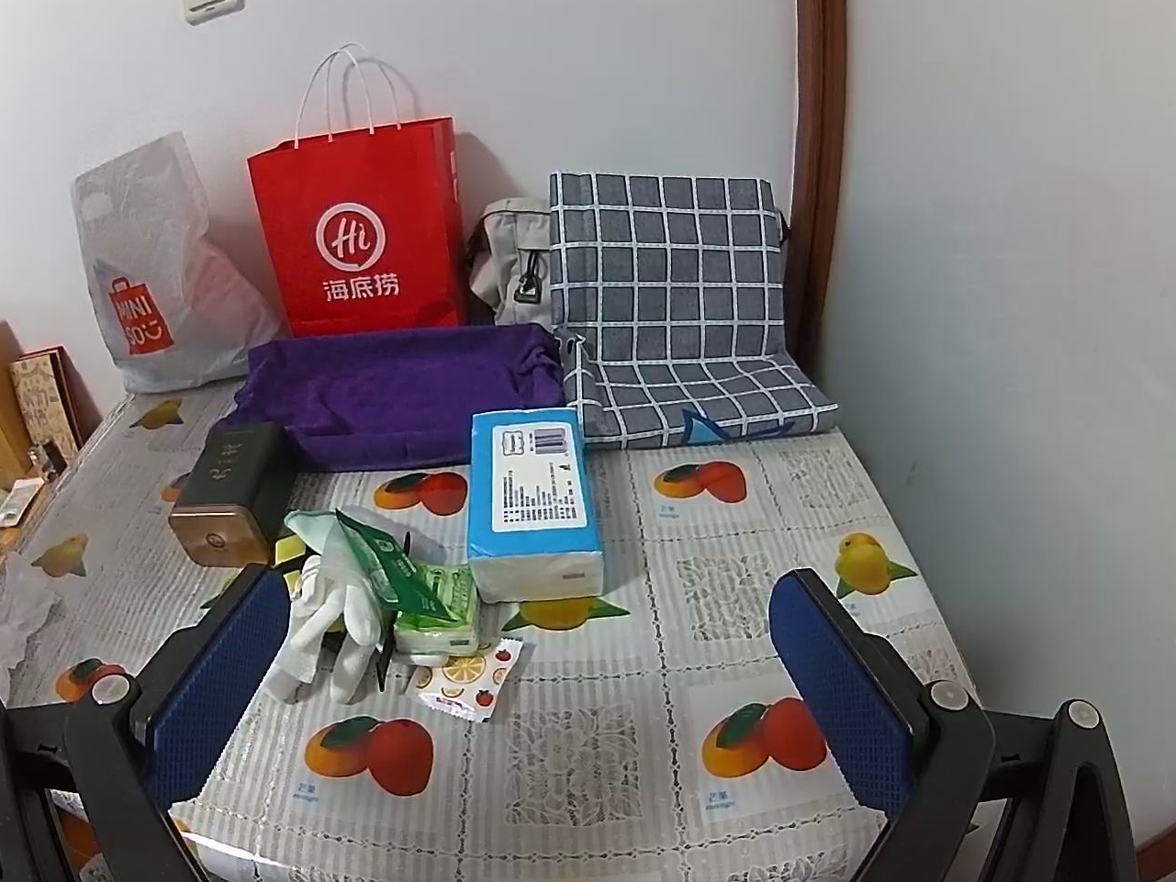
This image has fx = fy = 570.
Q: Which is narrower in reality: the grey checked cushion at (664,270) or the blue tissue pack?
A: blue tissue pack
Q: In the wrist camera image, which vertical direction is the grey checked cushion at (664,270) from the green packet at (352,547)? Reply with down or up.
A: up
Q: Say whether the grey checked cushion at (664,270) appears up or down from the blue tissue pack in the image.
A: up
Q: Is the green packet to the right of the grey checked cushion at (664,270) or to the left of it, in the image?
A: left
Q: Relative to the grey checked cushion at (664,270), is the purple towel at (388,398) on the left or the right in the image?
A: left
Q: relative to the camera, is the blue tissue pack farther or closer than the grey checked cushion at (664,270)?
A: closer
Q: Given that the green packet won't move, must the blue tissue pack go left or right to reach it?
A: left
Q: When the purple towel at (388,398) is moved to the green packet, is the motion up or down in the image?
A: down
